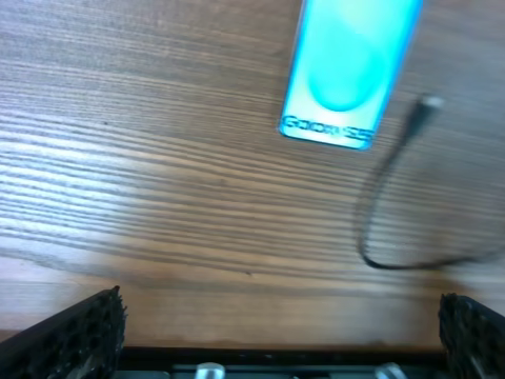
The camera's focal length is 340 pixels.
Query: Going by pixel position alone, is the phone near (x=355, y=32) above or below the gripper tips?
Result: The phone near (x=355, y=32) appears above the gripper tips in the picture.
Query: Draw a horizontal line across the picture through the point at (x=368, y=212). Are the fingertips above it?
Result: No.
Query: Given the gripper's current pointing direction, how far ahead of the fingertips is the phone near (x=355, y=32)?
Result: 163 millimetres more.
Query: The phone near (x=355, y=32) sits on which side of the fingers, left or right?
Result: It's right for the phone near (x=355, y=32).
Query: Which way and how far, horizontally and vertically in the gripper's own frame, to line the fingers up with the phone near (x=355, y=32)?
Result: Go 42 millimetres right and 68 millimetres up.
